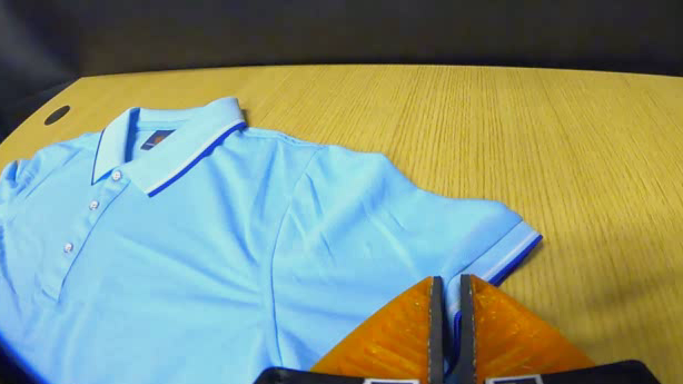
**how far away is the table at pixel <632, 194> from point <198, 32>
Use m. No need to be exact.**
Just about 0.49 m.

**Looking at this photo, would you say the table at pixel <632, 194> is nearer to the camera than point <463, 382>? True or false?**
False

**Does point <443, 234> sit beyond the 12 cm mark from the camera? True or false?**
True

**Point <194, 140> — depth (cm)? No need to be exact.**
I'd estimate 29 cm.

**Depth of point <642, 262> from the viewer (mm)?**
The camera is 138 mm from point <642, 262>.

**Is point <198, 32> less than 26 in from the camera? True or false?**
True

